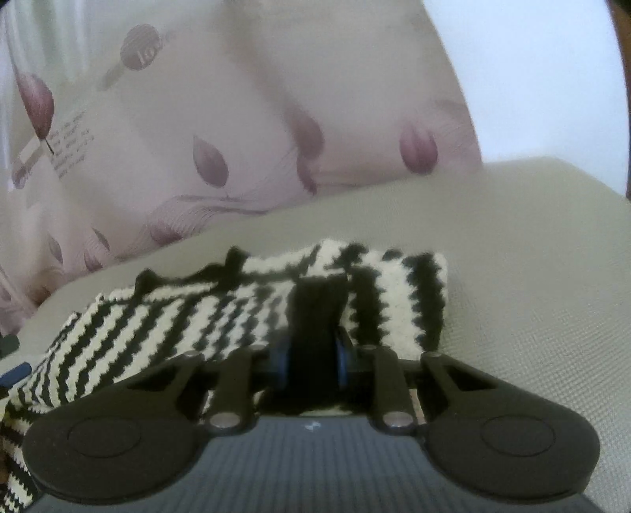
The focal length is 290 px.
* **est. distance the surface at (378, 322) to the knit at (252, 312) (centimeters):** 10.1
* **the surface at (450, 364) to the surface at (443, 145) straight line (centimeters):** 37.2
* **the knit at (252, 312) vs the surface at (308, 85) farther:** surface at (308, 85)
